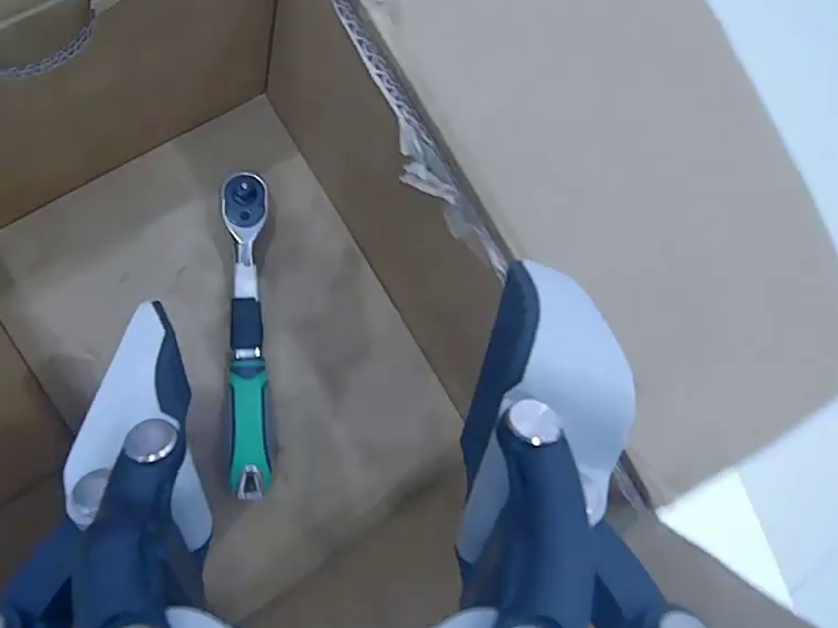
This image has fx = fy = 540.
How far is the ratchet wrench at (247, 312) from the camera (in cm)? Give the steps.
Physical size ≈ 19.9 cm
Edges: (245, 171), (250, 501)
Size in the image = √((250 - 245)² + (501 - 171)²) = 330 px
Distance = focal length × physical size / size in the image = 540 × 19.9 / 330 = 32.6 cm
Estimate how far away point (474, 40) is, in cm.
21.7
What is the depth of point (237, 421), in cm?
31.9
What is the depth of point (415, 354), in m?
0.37
